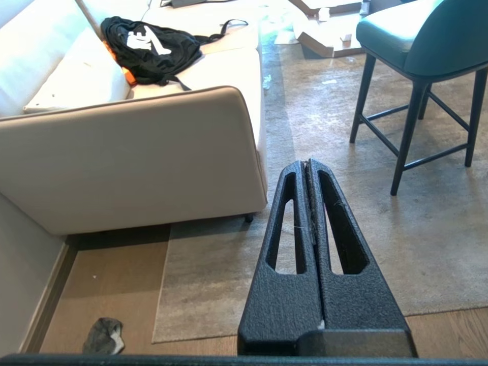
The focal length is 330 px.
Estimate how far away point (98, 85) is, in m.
1.127
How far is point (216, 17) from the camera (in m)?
1.860
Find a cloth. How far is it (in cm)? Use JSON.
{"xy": [104, 335], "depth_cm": 111.4}
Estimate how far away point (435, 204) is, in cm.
132.6
